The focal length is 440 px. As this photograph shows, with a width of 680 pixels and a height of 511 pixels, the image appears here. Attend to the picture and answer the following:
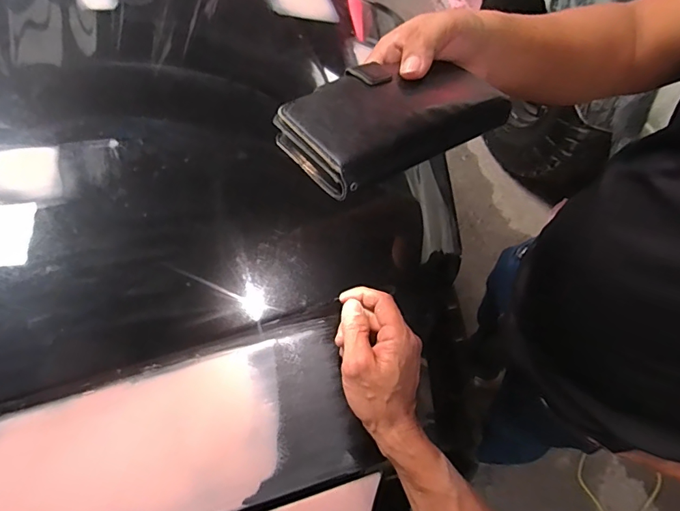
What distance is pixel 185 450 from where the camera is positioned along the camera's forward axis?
0.36 m

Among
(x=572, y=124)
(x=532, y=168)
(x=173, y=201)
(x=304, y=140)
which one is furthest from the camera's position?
(x=532, y=168)

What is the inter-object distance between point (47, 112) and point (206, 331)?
275 mm

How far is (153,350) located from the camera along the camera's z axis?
0.37 metres

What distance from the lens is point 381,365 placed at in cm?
36.5

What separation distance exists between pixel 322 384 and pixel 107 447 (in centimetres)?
17.9

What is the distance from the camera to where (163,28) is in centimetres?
163.2

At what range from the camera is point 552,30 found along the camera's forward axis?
0.42 m

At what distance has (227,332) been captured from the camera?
399 millimetres

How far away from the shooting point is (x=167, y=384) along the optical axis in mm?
370

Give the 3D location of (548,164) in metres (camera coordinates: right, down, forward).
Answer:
(0.744, -0.325, 1.582)

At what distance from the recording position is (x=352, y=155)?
0.27m

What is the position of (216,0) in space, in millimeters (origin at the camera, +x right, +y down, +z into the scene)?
(-463, -953, 1658)

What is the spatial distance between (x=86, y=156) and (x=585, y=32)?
503 millimetres

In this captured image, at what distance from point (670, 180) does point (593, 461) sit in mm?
1297

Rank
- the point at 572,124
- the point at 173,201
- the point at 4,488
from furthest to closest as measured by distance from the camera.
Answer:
the point at 572,124 > the point at 173,201 > the point at 4,488

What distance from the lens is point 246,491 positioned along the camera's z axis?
359 millimetres

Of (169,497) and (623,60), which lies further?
(623,60)

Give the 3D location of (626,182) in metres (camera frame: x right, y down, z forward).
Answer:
(0.305, -0.077, 0.470)

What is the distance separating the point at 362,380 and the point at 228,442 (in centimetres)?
12.4

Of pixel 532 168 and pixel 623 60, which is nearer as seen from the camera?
pixel 623 60

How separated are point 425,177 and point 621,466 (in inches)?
50.09

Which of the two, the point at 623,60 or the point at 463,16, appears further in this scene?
the point at 623,60
